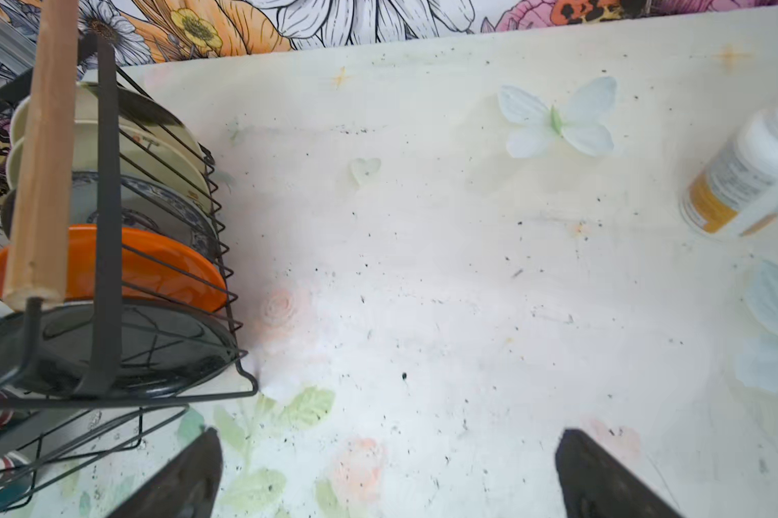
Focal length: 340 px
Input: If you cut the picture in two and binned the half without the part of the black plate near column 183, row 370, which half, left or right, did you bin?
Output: right
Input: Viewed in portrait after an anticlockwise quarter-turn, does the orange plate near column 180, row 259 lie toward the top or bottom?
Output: bottom
